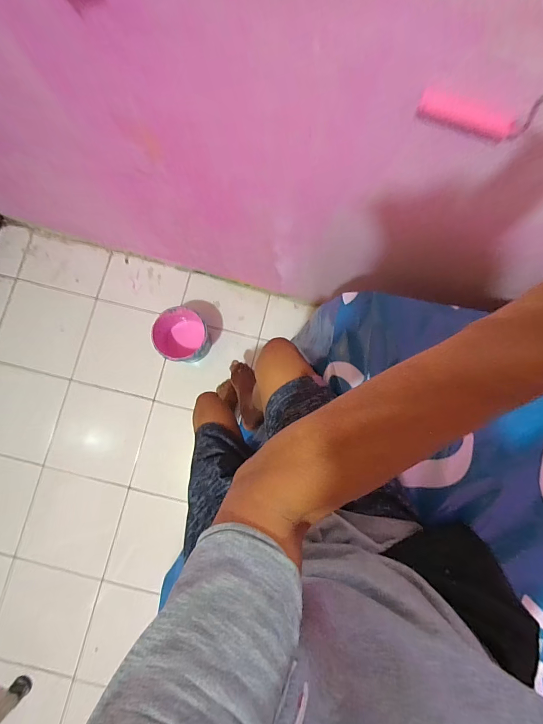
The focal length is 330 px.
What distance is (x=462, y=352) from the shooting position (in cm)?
16.4

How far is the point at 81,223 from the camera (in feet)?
3.622

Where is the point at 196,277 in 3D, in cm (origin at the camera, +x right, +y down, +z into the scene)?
(-27.4, -31.1, 121.9)

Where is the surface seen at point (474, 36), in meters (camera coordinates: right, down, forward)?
(0.192, -0.306, 0.313)

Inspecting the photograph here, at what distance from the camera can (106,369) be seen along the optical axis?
123.8 centimetres

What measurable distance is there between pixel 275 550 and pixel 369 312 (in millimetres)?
387

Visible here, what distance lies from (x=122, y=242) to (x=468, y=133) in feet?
3.585

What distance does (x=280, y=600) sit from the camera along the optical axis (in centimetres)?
17.3

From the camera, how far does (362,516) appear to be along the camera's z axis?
1.336 feet

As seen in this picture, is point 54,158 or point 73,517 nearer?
point 54,158

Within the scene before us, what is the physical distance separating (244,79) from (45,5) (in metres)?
0.246

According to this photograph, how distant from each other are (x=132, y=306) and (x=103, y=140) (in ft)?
2.143

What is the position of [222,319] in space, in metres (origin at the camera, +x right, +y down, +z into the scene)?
(-0.177, -0.155, 1.198)

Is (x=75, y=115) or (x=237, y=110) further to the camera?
(x=75, y=115)

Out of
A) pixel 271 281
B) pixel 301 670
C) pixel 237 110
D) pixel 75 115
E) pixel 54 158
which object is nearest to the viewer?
pixel 301 670

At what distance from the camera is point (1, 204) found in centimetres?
114.8

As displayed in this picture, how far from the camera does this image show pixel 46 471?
3.999 ft

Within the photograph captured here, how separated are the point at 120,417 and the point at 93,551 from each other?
60.3 cm

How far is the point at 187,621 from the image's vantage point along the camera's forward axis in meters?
0.162

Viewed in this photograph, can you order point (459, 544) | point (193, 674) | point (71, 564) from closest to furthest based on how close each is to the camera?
point (193, 674)
point (459, 544)
point (71, 564)

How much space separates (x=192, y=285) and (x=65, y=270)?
478 millimetres

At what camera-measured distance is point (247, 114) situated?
1.553ft

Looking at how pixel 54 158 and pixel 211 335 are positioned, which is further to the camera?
pixel 211 335
